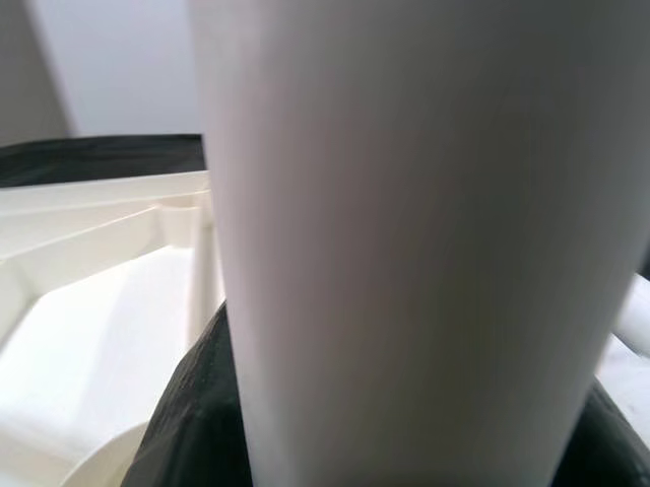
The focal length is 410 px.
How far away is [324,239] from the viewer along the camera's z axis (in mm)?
49

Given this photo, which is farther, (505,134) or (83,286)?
(83,286)

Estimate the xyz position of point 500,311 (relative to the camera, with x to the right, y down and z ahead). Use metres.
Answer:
(0.021, 0.009, 0.050)

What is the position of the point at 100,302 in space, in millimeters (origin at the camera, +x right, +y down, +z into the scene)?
(-127, 37, 231)

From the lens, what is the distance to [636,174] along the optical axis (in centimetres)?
4.9

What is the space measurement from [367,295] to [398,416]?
1.9 centimetres

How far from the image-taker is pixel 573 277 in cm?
5.2

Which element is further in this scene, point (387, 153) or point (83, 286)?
point (83, 286)

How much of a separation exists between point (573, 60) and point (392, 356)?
38 millimetres

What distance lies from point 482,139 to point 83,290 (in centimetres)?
26.1

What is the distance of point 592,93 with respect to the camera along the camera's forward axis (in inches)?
1.64

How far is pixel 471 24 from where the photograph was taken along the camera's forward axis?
1.52 inches

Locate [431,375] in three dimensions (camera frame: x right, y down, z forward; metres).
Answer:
(0.014, 0.018, 0.054)

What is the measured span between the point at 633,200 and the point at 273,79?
0.047 meters

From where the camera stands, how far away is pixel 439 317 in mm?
50

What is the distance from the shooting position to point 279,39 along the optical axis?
0.140 feet

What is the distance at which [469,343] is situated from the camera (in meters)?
0.052

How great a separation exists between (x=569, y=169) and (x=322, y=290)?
1.22 inches

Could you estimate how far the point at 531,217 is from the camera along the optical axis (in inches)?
1.82

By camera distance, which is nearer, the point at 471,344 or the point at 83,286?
the point at 471,344
